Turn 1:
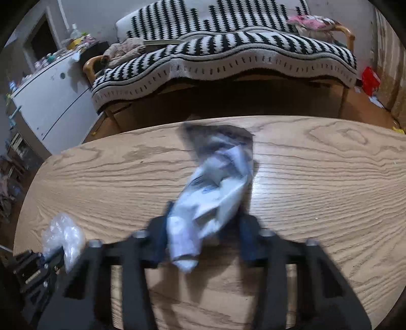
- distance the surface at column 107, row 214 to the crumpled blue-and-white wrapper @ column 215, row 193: 134 mm
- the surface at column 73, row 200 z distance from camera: 173 mm
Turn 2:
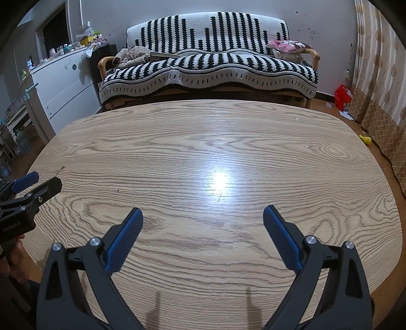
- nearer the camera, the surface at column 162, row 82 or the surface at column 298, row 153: The surface at column 298, row 153
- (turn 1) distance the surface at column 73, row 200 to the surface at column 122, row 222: 123 mm
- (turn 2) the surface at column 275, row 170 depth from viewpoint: 244 mm
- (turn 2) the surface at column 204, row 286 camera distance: 139 mm
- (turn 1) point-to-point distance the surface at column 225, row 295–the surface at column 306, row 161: 144 mm
